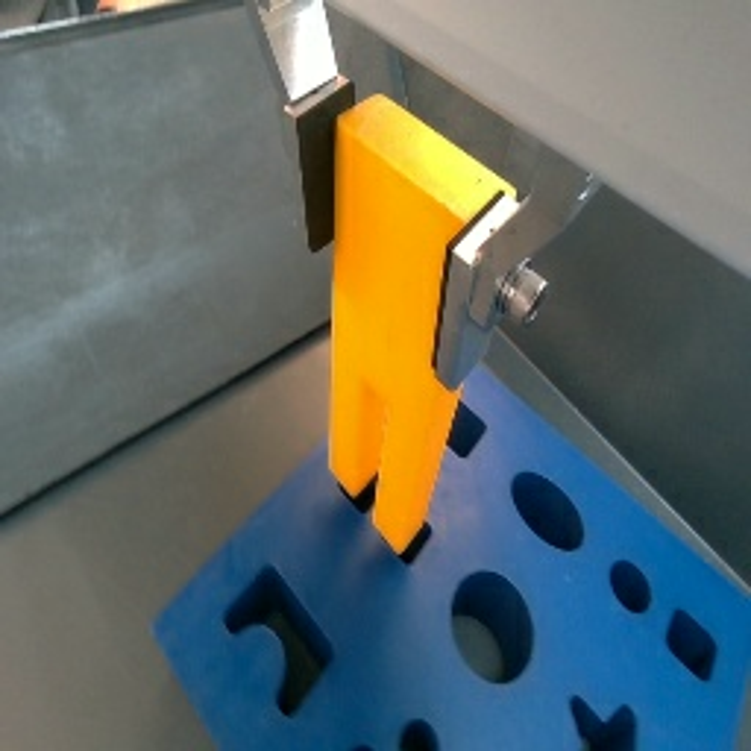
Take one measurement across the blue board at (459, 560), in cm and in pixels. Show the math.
Actual span ≈ 27.1 cm
Opposite edges: (212, 560), (699, 560)
Span in the image = 699 - 212 = 487 px
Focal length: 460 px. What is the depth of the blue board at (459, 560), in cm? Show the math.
Distance = focal length × actual span / span in the image = 460 × 27.1 / 487 = 25.6 cm
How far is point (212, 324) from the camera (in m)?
0.35
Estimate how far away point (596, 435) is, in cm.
36.3
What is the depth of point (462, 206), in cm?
11.8
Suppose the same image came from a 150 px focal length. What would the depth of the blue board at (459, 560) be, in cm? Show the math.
Distance = focal length × actual span / span in the image = 150 × 27.1 / 487 = 8.3 cm
